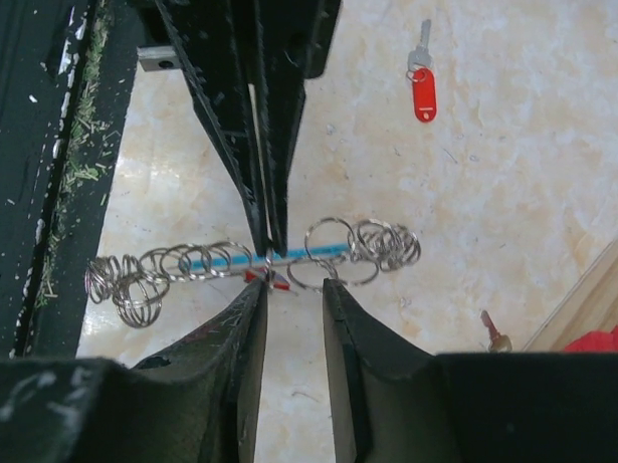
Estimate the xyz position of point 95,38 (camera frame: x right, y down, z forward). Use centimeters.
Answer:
(-17.0, -15.4, 31.1)

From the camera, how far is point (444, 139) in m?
0.370

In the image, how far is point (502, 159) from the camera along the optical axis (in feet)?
1.265

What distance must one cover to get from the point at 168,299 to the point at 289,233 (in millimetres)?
113

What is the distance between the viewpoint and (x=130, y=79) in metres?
0.319

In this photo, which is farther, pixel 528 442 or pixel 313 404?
pixel 313 404

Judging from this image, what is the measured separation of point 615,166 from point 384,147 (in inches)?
10.51

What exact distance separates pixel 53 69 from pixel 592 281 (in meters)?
0.519

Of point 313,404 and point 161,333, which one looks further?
point 313,404

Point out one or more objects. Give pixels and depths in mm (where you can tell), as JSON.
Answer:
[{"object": "light-blue sleeve", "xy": [319, 253]}, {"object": "small red tag", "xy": [278, 284], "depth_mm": 335}]

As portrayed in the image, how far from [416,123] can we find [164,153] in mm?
224

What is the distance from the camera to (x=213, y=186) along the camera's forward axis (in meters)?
0.322

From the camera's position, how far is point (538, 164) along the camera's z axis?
39.5 centimetres

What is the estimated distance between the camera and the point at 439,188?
0.370 meters

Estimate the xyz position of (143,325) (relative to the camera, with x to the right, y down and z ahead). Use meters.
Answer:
(-0.131, 0.075, 0.309)

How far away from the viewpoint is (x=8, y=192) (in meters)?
0.285

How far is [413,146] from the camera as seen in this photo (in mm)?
363

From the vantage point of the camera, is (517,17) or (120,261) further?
(517,17)
